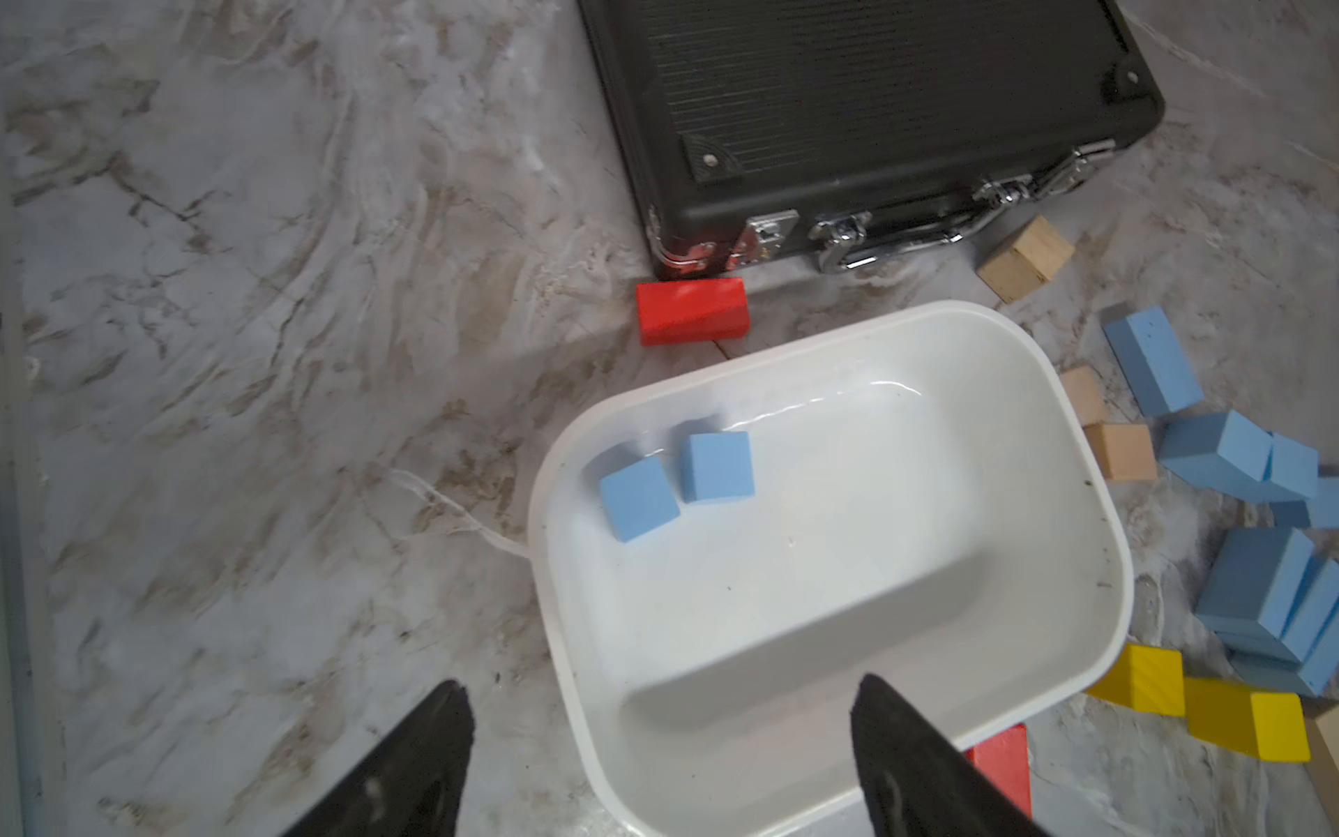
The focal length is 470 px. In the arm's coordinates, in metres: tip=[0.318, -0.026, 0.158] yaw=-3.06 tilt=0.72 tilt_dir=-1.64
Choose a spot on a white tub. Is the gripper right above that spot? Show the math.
White tub: pixel (1085, 506)
Going straight down, the gripper lands at: (624, 612)
Error right in the image ~ 0.205 m
Error up in the image ~ 0.044 m
Image right, in the arm's axes = (cos(yaw), sin(yaw)) = (cos(-3.06), sin(-3.06)) = (-0.997, -0.082)
Image up, in the arm's axes = (-sin(yaw), cos(yaw)) = (0.082, -0.997)
Move = error right * image right + error up * image up = 0.205 * (-0.997, -0.082) + 0.044 * (0.082, -0.997) = (-0.201, -0.061) m
Goal = tip + move = (0.318, -0.026) + (-0.201, -0.061) = (0.117, -0.087) m
Length of the move = sqrt((-0.201)**2 + (-0.061)**2) = 0.210 m
Lined up (within 0.02 m)? 0.210 >= 0.02, so no
